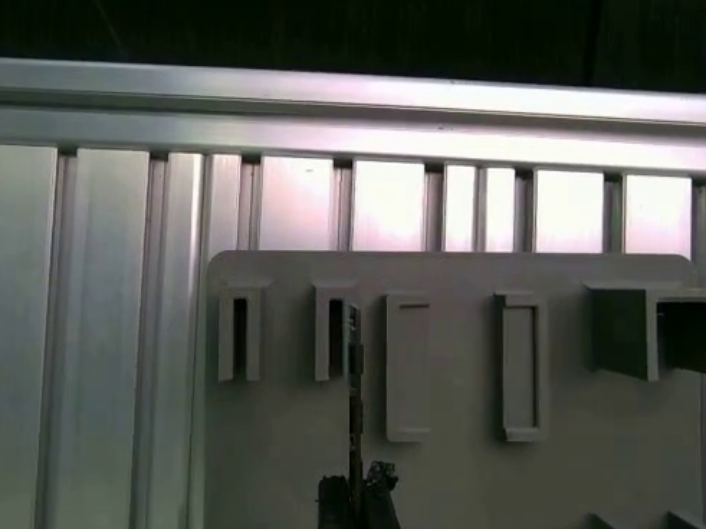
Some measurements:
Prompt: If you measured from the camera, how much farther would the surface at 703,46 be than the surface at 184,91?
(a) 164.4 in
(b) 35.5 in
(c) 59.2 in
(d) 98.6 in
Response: b

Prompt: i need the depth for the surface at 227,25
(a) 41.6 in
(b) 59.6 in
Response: a

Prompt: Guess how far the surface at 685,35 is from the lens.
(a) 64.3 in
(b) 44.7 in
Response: b

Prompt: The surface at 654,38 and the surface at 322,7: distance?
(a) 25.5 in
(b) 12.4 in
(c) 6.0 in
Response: a

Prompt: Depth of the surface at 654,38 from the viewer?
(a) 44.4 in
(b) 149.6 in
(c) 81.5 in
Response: a

